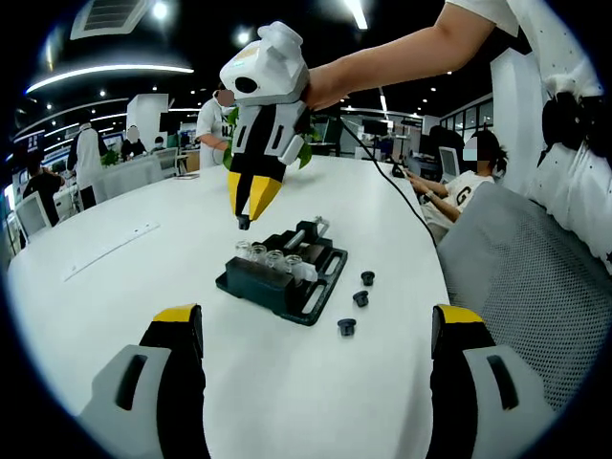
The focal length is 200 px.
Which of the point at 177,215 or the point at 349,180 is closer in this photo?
the point at 177,215

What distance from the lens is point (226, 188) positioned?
27.38 inches

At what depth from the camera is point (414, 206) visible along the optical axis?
598 millimetres

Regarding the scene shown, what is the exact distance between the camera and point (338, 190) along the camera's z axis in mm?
705

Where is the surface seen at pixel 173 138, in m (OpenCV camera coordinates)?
(-2.601, -1.582, 2.887)

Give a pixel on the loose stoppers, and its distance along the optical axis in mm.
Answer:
[360,299], 220 mm

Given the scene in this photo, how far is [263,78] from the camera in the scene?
0.479 feet

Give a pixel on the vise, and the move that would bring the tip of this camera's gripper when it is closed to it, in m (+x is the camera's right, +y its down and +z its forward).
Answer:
(316, 288), offset (0.001, 0.025, 0.135)

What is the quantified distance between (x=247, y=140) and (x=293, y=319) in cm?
20.3

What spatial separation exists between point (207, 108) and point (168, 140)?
2.595 metres

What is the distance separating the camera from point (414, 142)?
4.846 metres

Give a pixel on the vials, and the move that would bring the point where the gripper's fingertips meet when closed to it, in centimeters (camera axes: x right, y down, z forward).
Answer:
[273, 256], offset (-4.8, -2.1, 10.4)

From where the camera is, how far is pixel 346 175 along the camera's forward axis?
991 millimetres

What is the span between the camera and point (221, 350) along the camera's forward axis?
0.154m

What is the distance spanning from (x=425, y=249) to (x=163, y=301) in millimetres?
441

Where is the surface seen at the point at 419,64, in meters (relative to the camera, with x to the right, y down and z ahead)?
(0.144, -0.214, 0.182)

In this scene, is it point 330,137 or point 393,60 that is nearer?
point 393,60

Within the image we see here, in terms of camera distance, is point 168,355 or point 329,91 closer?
point 168,355

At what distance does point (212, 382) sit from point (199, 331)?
92 mm

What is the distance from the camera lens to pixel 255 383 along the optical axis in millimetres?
127
